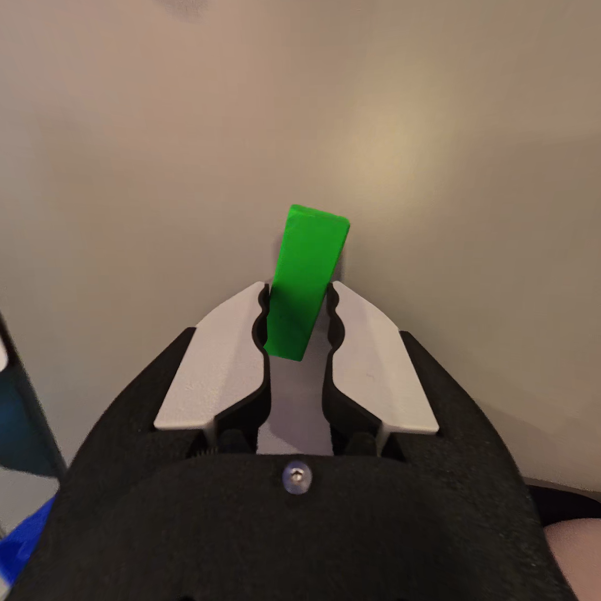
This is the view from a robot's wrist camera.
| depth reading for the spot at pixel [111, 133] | 6.9 inches |
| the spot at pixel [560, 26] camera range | 4.9 inches |
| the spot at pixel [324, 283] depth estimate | 5.1 inches |
